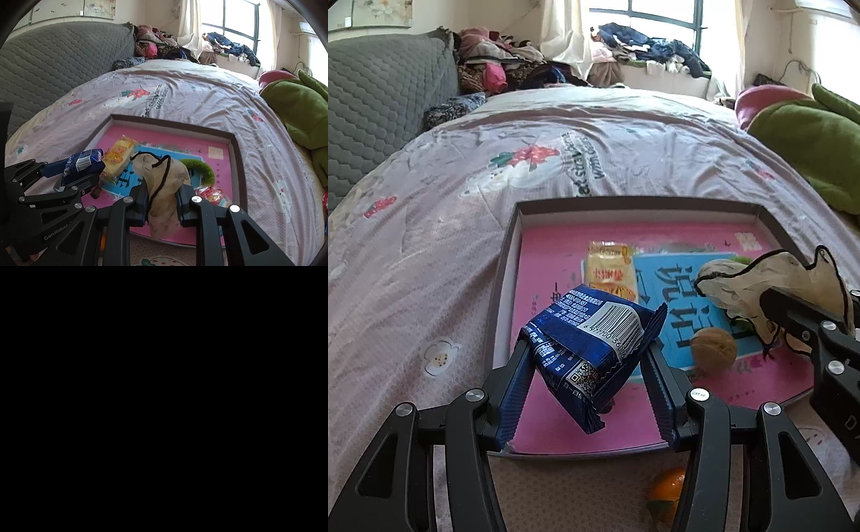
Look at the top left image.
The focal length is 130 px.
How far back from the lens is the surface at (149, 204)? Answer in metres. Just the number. 0.085
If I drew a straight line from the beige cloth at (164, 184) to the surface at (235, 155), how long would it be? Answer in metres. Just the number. 0.190
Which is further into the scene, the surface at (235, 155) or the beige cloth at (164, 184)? surface at (235, 155)
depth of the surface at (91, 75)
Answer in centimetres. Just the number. 75.2
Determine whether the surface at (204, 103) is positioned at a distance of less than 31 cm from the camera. no
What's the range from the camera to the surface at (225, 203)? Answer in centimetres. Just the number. 11.9
